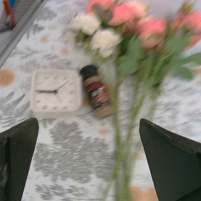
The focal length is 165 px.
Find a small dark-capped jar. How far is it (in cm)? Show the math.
Location: (96, 92)
Edges: (85, 66), (107, 116)
Size in pixels = sqrt((107 - 85)^2 + (116 - 66)^2) = 55 px
Physical size: about 10.9 cm
Distance from the camera = focal length * physical size / size in pixels = 165 * 10.9 / 55 = 32.7 cm
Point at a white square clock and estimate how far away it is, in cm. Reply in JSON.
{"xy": [55, 93], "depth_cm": 29.8}
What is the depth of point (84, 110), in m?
0.328
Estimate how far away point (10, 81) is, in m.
0.332
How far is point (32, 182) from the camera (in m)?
0.265
